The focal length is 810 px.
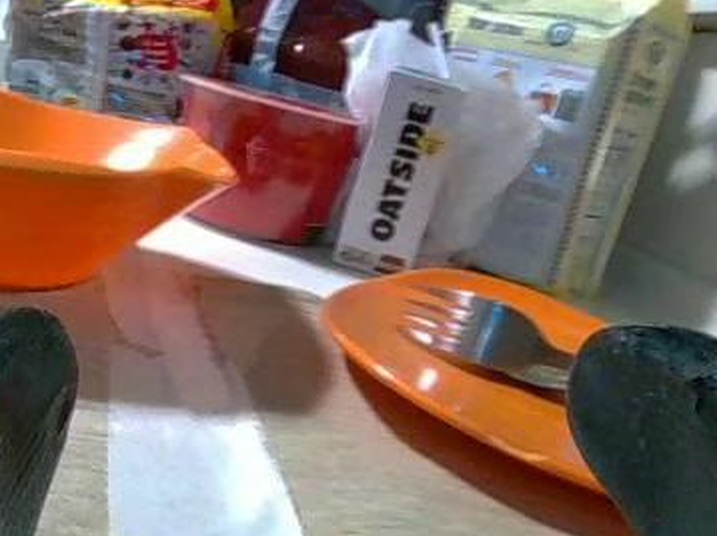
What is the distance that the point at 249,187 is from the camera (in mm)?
481

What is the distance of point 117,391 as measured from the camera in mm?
233

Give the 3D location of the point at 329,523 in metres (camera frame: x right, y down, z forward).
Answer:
(-0.007, 0.062, 0.193)

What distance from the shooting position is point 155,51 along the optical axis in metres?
0.532

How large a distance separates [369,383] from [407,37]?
264 millimetres

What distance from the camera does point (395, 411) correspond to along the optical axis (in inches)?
10.93

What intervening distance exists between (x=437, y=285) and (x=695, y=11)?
325mm

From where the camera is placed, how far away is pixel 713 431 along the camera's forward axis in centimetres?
8.0

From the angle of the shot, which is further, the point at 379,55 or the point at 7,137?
the point at 379,55

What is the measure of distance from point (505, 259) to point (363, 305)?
225 mm

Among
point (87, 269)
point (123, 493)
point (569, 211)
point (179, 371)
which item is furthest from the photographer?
point (569, 211)

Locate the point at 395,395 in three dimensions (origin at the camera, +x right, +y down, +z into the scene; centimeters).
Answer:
(1.3, 4.6, 29.2)

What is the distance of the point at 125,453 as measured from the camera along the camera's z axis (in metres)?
0.198

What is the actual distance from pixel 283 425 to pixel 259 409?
0.011 metres

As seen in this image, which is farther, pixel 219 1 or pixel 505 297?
pixel 219 1

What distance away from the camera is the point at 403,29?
48.4 centimetres

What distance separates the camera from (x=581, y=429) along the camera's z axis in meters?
0.108

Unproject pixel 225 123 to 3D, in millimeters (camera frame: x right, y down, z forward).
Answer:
(-79, -85, 472)

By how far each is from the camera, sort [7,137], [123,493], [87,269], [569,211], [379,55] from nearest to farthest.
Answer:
[123,493], [87,269], [7,137], [379,55], [569,211]

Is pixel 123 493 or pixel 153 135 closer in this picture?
pixel 123 493

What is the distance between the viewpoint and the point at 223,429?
22.8cm

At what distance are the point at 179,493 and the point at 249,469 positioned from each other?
0.026m
